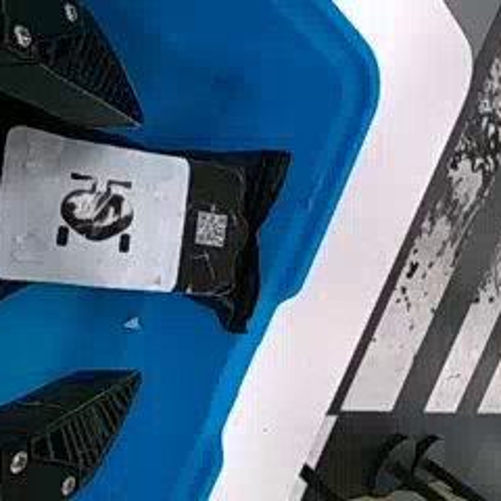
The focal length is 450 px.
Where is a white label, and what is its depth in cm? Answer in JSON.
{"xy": [92, 197], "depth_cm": 16.4}
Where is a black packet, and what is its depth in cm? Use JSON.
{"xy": [236, 178], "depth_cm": 19.8}
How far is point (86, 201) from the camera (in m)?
0.163
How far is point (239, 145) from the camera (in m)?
0.232
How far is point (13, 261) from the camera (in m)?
0.152
